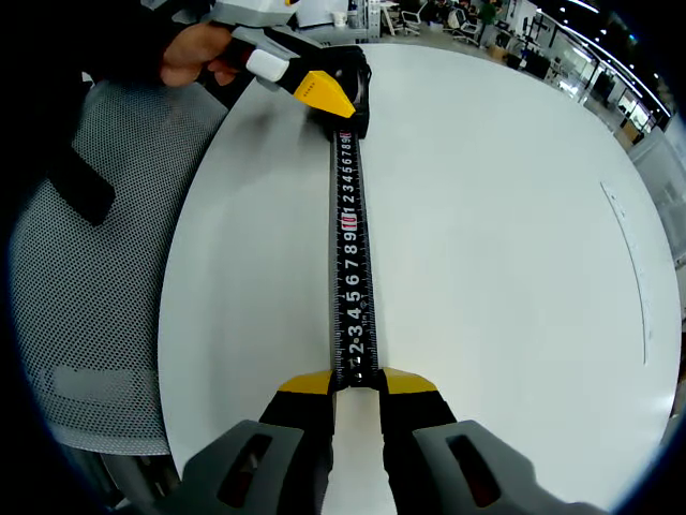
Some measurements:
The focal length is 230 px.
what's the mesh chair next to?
It's next to the white table, on the left side of the view.
I'd like the distance from the camera to the point seen at (353,259). A rough figure will do.
About 14cm.
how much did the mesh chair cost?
Can't tell, a photo doesn't show what the chair cost.
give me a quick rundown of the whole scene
A gripper with yellow-tipped fingers is at the end of a black tape measure stretched over a white tabletop, and a hand is holding another yellow-tipped tool at the far end. A grey mesh chair is on the left, and an office area with chairs and ceiling lights is in the background.
